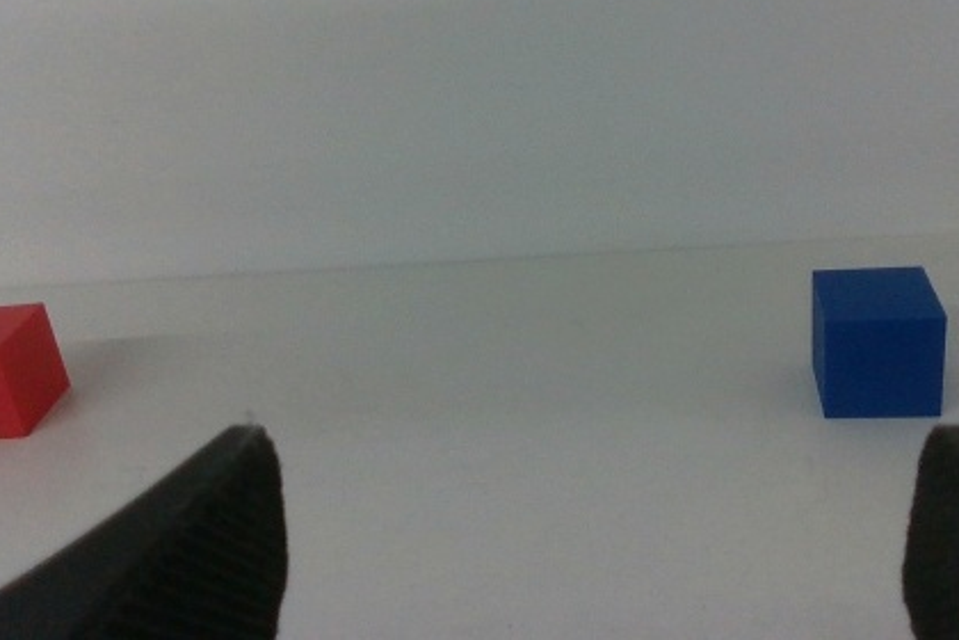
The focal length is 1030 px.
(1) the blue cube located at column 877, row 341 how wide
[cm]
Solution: 5.3 centimeters
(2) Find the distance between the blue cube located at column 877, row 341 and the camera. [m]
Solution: 0.446 meters
